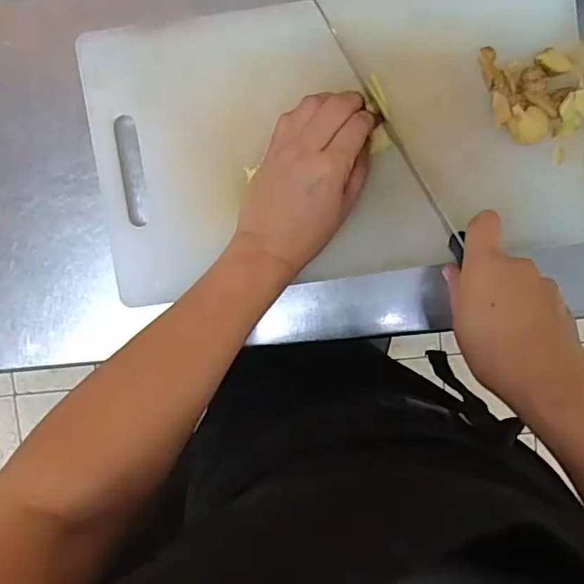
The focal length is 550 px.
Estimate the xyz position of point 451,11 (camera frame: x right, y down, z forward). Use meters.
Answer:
(0.117, -0.206, 0.403)

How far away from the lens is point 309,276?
0.44m

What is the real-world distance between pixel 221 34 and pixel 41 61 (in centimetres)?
14.4

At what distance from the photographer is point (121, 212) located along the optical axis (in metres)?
0.43

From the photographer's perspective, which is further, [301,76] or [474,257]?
[301,76]

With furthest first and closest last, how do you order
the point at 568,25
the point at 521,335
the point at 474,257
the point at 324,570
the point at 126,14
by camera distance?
1. the point at 126,14
2. the point at 568,25
3. the point at 474,257
4. the point at 521,335
5. the point at 324,570

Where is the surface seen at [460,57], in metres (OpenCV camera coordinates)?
(0.125, -0.174, 0.407)

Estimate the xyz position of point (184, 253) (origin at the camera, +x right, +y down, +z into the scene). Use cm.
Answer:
(-8.3, -3.0, 42.8)

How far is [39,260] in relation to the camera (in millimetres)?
450

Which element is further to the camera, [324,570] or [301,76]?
[301,76]

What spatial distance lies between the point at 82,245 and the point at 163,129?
114 millimetres

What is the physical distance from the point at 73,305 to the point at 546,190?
1.254 ft

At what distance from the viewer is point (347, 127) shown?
1.209ft

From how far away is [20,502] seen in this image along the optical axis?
23.6 cm

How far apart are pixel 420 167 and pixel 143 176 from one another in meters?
0.21

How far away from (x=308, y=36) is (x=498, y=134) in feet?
0.52

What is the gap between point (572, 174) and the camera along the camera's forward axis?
1.333 feet

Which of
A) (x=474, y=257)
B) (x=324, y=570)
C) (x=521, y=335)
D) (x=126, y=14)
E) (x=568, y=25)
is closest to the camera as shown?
(x=324, y=570)

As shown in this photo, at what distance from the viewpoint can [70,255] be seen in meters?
0.45

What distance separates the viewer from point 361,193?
41.6 centimetres

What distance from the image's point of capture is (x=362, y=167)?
400 mm

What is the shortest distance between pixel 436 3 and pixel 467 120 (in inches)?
3.46
